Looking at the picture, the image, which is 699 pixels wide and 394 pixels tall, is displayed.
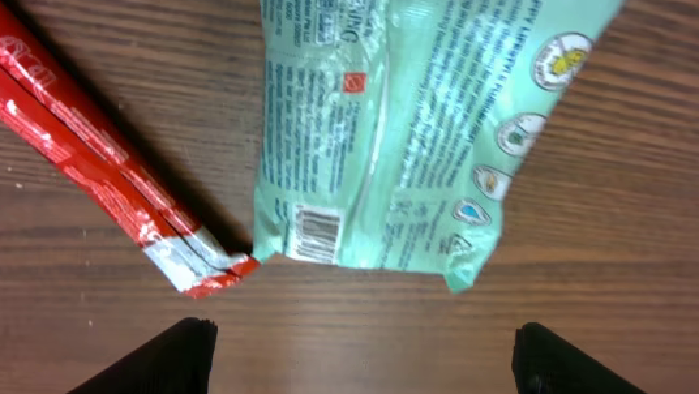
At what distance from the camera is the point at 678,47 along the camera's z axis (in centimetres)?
11.2

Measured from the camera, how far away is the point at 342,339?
206 mm

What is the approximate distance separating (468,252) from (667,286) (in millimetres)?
102

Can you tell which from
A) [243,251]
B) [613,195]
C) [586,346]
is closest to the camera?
[613,195]

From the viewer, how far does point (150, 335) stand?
210 millimetres

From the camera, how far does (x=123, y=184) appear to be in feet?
0.453

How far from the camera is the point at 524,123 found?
3.98 inches

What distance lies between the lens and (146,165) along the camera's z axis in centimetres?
13.7

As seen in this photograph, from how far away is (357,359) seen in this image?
0.217 meters

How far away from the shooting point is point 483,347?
0.207 meters

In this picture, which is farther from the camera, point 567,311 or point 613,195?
point 567,311

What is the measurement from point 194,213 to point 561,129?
0.414 feet

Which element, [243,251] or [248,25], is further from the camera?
[243,251]

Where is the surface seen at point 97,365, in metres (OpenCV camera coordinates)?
(-0.134, 0.090, 0.230)

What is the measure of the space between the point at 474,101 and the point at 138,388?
88 millimetres

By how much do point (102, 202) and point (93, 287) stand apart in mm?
62

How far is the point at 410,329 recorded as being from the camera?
0.199 metres

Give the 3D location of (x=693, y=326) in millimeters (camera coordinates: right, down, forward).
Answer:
(161, 61, 191)

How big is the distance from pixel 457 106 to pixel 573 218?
82 millimetres

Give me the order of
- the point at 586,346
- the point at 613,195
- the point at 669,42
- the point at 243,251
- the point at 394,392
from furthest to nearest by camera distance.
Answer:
1. the point at 394,392
2. the point at 586,346
3. the point at 243,251
4. the point at 613,195
5. the point at 669,42

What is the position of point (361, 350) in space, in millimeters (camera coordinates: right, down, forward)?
(6, 76, 211)

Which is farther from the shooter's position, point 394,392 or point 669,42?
point 394,392

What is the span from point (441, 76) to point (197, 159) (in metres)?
0.086
